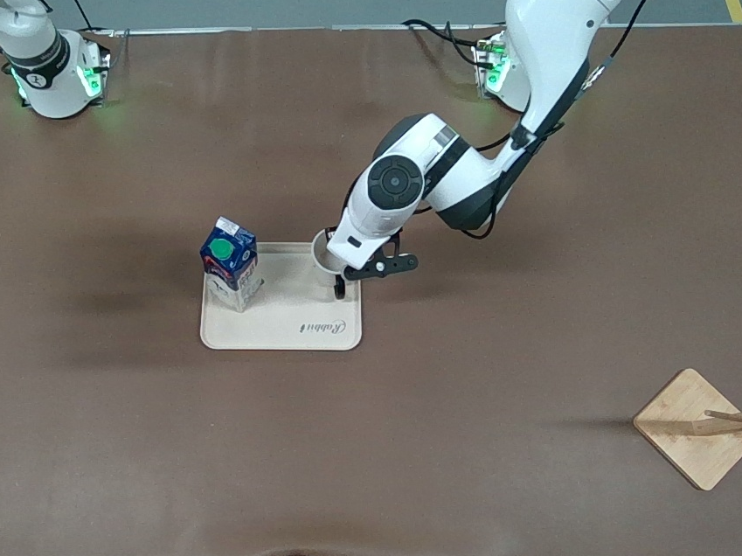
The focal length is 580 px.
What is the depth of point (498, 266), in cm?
114.1
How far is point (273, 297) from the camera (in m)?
1.125
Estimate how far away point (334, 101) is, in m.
1.273
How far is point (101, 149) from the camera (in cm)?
125.3
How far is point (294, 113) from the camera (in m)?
1.266
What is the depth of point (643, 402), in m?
1.045
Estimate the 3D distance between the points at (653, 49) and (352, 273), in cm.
100.5
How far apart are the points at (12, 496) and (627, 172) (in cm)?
135.4
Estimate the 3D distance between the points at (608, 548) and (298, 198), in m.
0.843
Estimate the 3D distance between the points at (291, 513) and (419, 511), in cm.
21.8
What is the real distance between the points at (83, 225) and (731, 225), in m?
1.323
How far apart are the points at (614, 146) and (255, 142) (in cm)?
77.0
